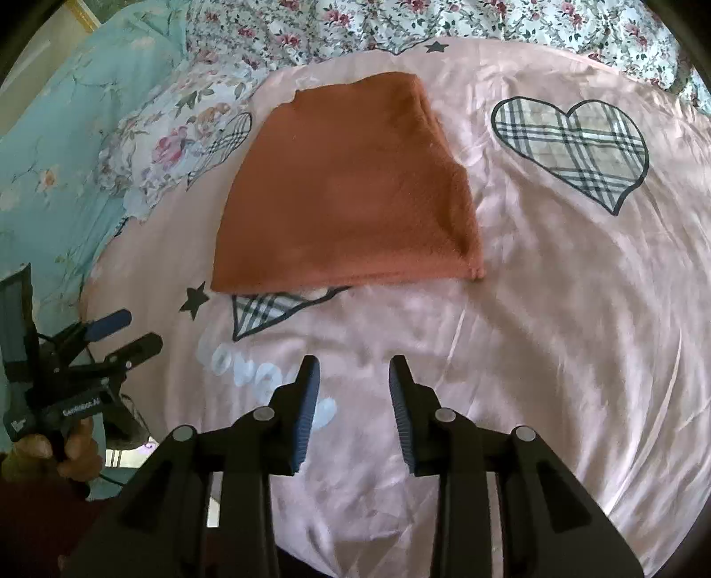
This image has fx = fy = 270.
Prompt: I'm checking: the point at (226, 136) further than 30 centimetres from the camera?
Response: yes

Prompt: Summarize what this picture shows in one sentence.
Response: A black two-fingered gripper points at a folded orange-brown cloth lying on a pink sheet decorated with hearts and stars, while a hand holds another black gripper device at the left.

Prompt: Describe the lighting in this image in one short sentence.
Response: The scene is lit by soft, fairly even light, with darker corners around the edges.

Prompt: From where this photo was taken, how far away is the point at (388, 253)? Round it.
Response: 19 centimetres

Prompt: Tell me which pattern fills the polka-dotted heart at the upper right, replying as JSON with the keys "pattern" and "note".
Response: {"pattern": "plaid", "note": "The heart at the upper right is plaid, not polka-dotted."}

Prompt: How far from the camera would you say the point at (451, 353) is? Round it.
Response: 17 centimetres

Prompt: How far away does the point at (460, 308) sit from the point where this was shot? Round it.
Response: 19 centimetres

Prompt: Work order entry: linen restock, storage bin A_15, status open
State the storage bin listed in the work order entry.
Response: Bin A_15

